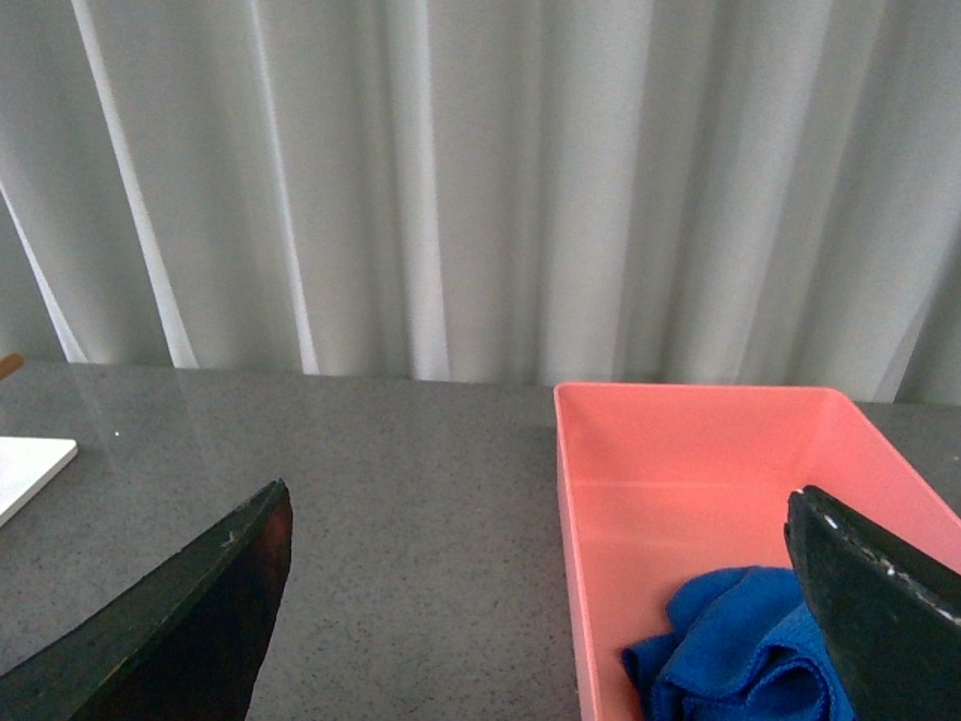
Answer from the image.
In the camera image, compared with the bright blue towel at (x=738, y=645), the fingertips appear higher.
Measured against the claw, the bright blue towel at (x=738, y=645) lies right.
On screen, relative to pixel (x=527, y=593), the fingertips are higher.
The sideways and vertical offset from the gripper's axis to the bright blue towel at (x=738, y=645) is 5 in to the right and 9 in down.
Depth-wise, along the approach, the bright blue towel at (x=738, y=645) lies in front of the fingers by 5 in.
